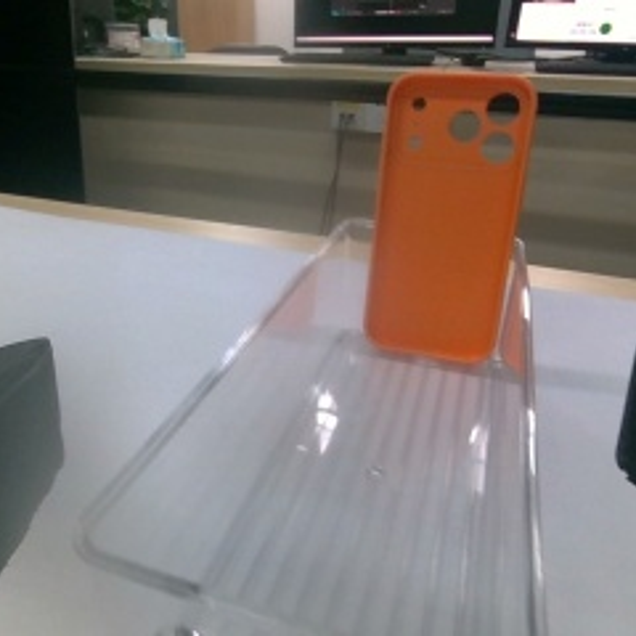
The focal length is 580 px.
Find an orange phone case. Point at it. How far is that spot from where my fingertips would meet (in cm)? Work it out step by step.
Where the fingertips would meet: pixel (330, 350), depth: about 11.2 cm
Orange phone case: pixel (446, 215), depth: about 31.4 cm
Forward = object depth - fingertip depth = 31.4 - 11.2 = 20.2 cm
Right of the fingertips: about 7.9 cm
Down from the fingertips: about -6.2 cm
Distance = sqrt(forward^2 + right^2 + down^2) = sqrt(20.2^2 + 7.9^2 + (-6.2)^2) = 22.6 cm
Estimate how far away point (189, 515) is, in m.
0.185
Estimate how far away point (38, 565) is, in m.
0.208
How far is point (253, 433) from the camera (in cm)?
23.0
